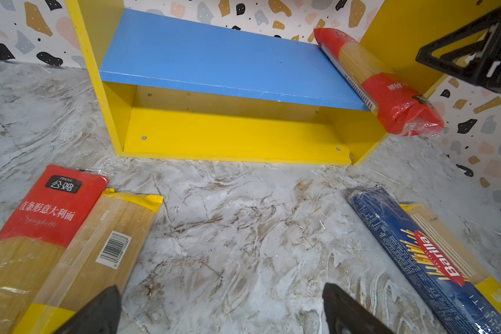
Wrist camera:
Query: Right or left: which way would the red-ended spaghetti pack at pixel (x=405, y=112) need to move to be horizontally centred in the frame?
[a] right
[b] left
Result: b
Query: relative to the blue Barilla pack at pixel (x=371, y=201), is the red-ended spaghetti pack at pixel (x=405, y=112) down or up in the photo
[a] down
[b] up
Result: b
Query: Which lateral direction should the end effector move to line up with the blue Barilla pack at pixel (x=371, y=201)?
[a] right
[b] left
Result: a
